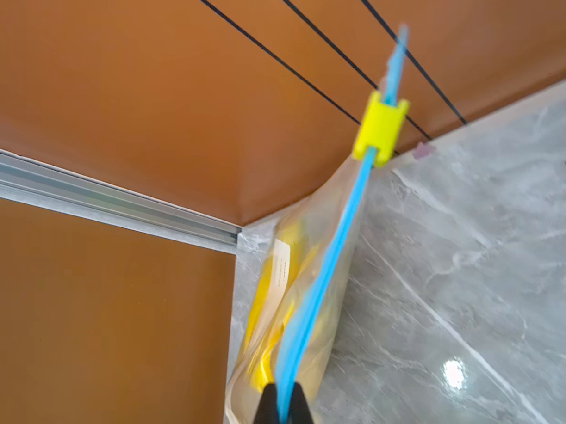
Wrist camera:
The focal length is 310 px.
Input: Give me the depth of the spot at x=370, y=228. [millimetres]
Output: Around 343 millimeters.
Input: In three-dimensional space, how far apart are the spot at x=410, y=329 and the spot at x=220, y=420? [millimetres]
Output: Around 360 millimeters.
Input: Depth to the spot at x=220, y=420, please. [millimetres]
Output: Around 480 millimeters.
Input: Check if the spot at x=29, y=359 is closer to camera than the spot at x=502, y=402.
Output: No.
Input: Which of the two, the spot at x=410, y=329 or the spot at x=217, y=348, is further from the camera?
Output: The spot at x=217, y=348.
